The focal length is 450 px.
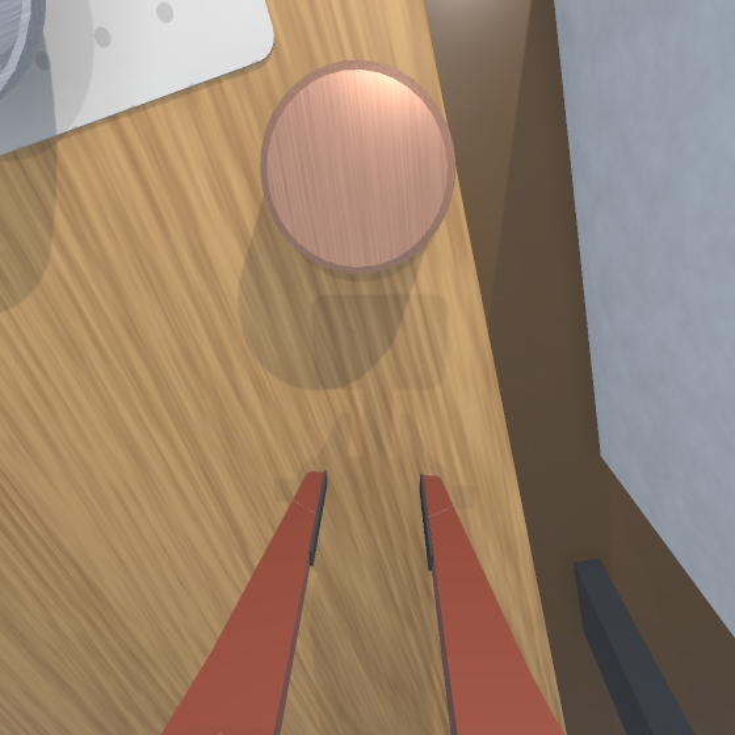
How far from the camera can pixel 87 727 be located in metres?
0.434

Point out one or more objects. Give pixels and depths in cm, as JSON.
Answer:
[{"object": "can", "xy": [357, 167], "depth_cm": 18.9}]

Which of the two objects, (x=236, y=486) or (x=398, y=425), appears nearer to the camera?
(x=398, y=425)

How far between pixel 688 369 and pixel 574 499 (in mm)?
683

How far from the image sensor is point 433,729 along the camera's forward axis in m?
0.410

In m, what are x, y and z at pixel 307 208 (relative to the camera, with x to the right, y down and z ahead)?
(-0.026, -0.070, 0.197)

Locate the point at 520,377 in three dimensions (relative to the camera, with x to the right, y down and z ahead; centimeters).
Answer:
(37.2, 2.4, 108.8)

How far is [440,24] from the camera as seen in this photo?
811mm

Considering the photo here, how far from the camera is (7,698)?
16.55 inches

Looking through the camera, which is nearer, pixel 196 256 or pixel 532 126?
pixel 196 256

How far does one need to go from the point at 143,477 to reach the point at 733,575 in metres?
0.830

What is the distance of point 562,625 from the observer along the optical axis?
4.702 ft

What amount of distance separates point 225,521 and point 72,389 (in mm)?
133

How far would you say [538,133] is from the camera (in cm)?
87.5

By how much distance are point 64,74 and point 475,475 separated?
12.18 inches

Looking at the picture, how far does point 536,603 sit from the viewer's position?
33.9cm

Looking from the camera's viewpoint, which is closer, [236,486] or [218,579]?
[236,486]

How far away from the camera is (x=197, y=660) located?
1.262 ft
